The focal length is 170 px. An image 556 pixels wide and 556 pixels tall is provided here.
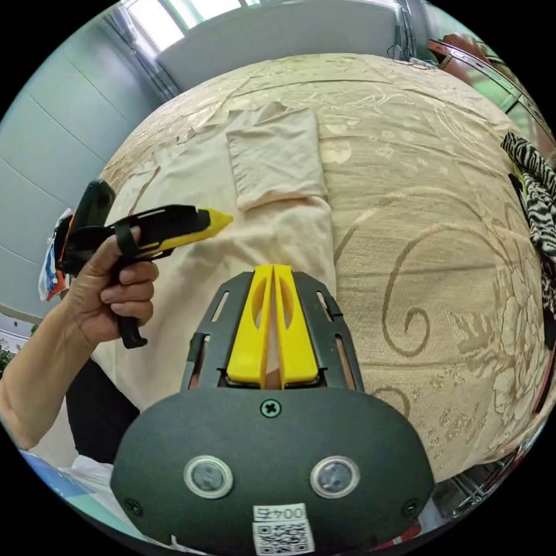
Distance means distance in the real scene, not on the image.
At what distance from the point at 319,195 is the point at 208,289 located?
7.24 inches

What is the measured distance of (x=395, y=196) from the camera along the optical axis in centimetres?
18.9

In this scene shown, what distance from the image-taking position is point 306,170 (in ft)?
0.73

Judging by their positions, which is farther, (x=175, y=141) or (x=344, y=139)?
(x=175, y=141)

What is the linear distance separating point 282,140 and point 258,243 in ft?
0.73

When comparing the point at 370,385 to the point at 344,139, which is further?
the point at 344,139

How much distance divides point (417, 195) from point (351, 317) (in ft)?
0.64

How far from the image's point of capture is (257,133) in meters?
0.29

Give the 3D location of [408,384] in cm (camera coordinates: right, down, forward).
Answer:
(13.5, 10.9, 12.9)

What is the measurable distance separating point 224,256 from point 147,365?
21.0cm

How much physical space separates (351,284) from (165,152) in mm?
621

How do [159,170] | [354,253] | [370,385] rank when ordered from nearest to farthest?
1. [370,385]
2. [354,253]
3. [159,170]

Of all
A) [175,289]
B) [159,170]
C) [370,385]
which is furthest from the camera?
[159,170]

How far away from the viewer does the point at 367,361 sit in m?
0.15

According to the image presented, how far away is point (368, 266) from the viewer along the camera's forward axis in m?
0.18

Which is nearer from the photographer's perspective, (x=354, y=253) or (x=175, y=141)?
(x=354, y=253)

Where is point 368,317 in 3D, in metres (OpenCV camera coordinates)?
(0.093, 0.041, 0.163)

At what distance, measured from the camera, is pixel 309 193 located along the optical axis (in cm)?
20.2

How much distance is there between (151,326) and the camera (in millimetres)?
220

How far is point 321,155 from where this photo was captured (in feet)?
0.78

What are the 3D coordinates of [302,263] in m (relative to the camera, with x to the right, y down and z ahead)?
(0.027, -0.017, 0.190)

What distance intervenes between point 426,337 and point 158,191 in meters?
0.54

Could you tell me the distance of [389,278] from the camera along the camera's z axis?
0.550ft
